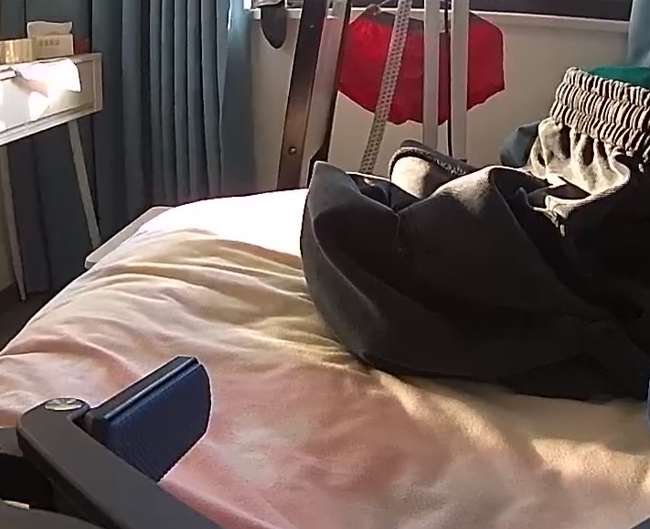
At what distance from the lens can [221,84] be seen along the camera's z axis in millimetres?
1819

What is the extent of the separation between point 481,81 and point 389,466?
1.222m

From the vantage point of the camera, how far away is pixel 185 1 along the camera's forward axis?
5.820 ft

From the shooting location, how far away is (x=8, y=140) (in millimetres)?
1443

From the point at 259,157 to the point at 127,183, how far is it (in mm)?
408

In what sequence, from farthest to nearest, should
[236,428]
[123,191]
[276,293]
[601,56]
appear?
1. [123,191]
2. [601,56]
3. [276,293]
4. [236,428]

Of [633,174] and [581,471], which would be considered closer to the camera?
[581,471]

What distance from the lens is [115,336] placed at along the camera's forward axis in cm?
49.8

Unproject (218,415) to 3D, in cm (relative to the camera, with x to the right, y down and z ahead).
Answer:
(-6.9, 9.5, 42.0)

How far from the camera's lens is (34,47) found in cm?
167.8

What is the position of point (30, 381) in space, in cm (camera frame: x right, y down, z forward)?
(-20.5, 8.2, 43.7)

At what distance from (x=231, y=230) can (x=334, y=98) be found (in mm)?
791

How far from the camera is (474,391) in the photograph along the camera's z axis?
451 mm

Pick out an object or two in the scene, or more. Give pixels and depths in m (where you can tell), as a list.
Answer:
- garment steamer stand (434, 22)
- crumpled black garment (507, 269): 0.464 m
- bed (334, 443): 0.398 m

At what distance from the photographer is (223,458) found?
381mm

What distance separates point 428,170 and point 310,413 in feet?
1.039

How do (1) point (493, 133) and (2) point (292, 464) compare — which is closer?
(2) point (292, 464)

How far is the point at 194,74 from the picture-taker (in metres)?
1.833
